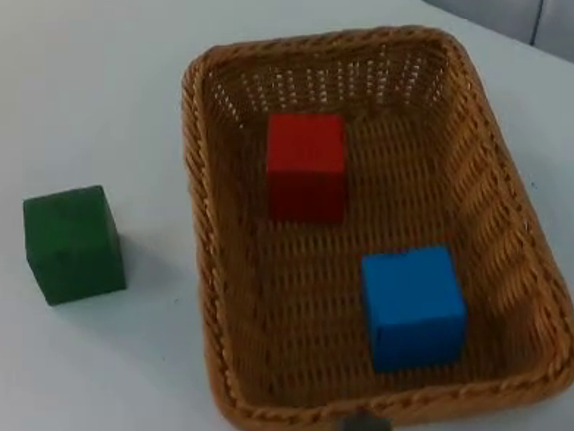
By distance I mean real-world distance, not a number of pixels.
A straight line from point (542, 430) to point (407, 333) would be 9.8cm long.
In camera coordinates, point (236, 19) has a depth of 74.0cm.
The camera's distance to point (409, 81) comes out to 63.3cm.
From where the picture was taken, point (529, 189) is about 61.0cm away.
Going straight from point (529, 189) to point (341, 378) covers 20.1cm.
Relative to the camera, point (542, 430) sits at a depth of 49.6cm.
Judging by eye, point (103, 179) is 63.2cm from the camera.
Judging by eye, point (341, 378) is 51.1cm from the camera.
